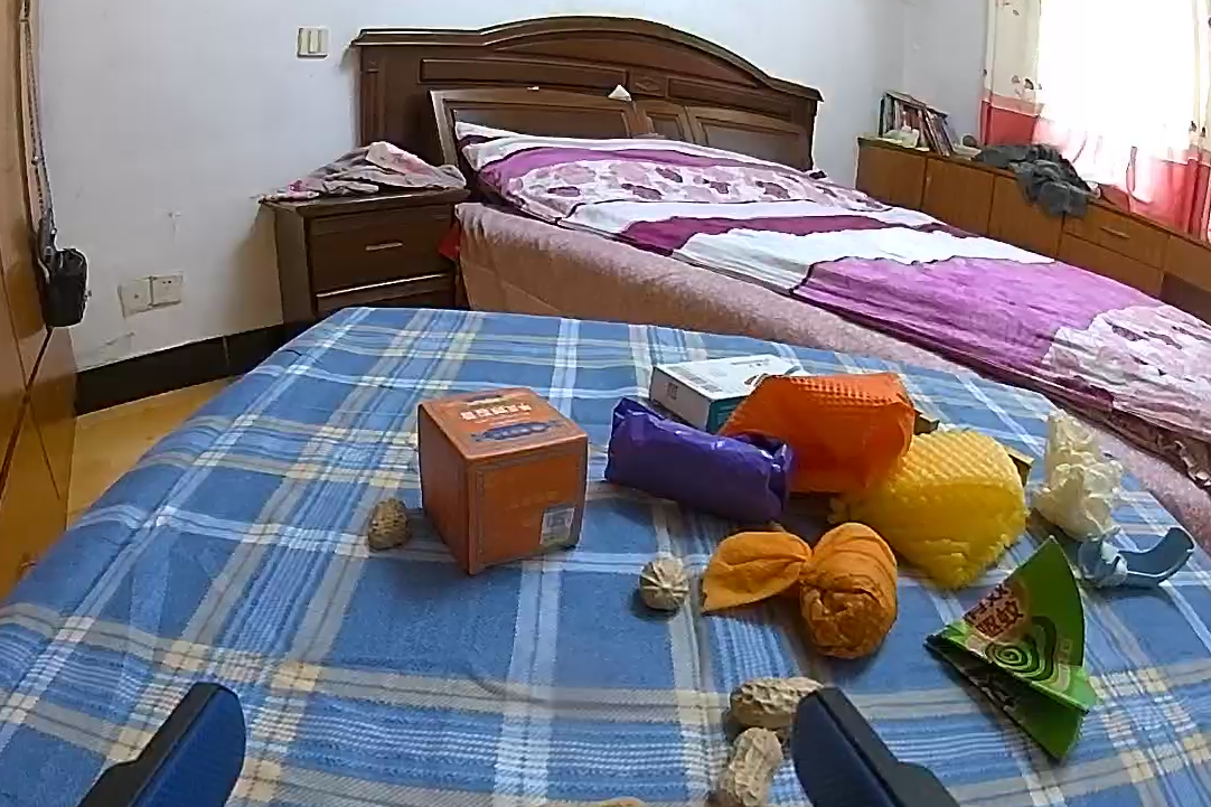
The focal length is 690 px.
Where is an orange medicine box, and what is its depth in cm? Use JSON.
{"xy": [503, 466], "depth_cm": 21.6}
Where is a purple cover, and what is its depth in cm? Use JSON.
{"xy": [688, 466], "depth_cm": 25.6}
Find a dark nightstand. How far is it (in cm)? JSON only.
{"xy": [340, 249], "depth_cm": 157.4}
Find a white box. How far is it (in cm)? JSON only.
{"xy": [701, 395], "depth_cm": 32.4}
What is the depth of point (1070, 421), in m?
0.266
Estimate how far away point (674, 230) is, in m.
1.294
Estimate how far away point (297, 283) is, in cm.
166.2
